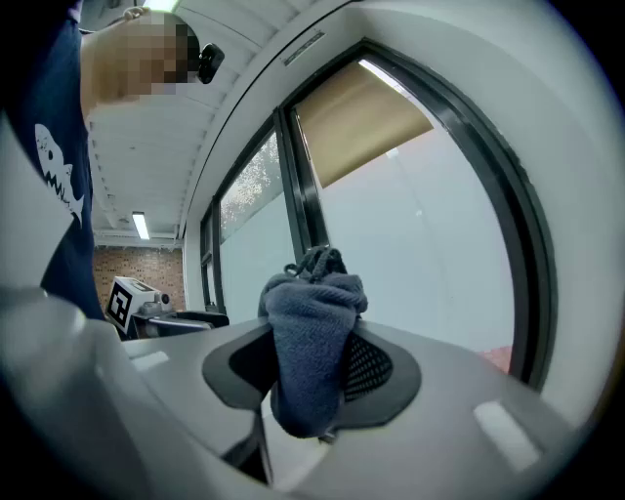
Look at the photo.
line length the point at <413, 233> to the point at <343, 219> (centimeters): 29.7
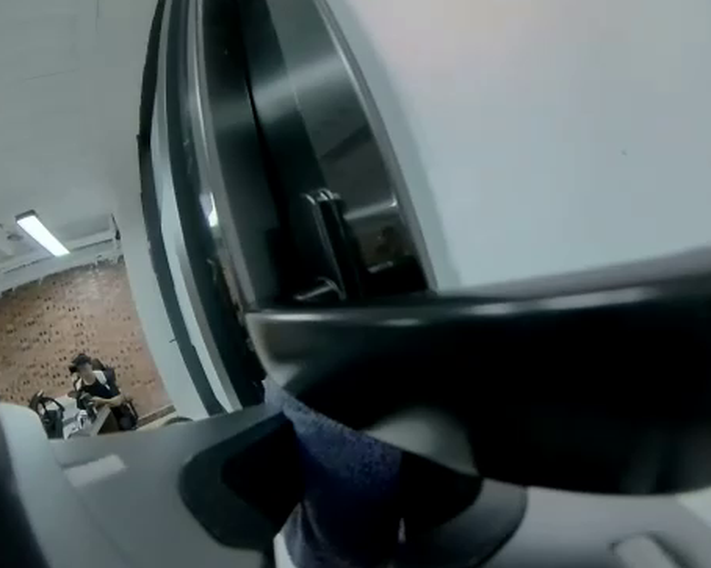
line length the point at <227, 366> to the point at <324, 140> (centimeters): 14.5
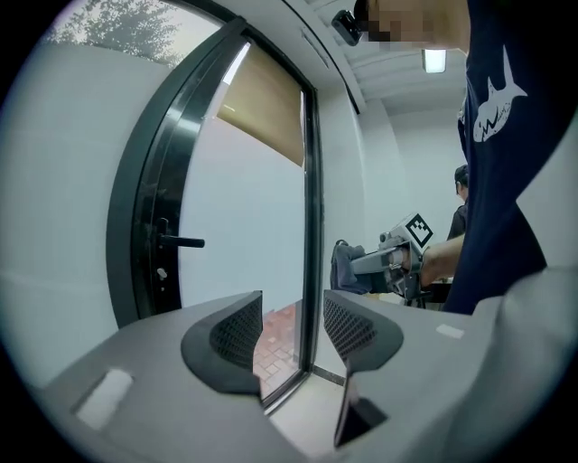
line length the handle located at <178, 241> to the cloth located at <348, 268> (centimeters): 38.6
